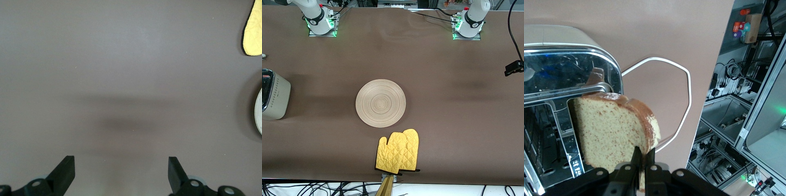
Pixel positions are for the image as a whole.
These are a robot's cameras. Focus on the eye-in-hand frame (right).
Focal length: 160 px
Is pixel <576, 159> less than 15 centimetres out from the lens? No.
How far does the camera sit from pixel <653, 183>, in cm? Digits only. 9.3
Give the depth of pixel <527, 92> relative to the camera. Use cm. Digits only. 14.9
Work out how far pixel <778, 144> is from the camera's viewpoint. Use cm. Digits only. 132.7
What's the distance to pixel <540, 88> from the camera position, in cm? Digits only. 15.3
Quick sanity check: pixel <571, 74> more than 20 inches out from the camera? No.
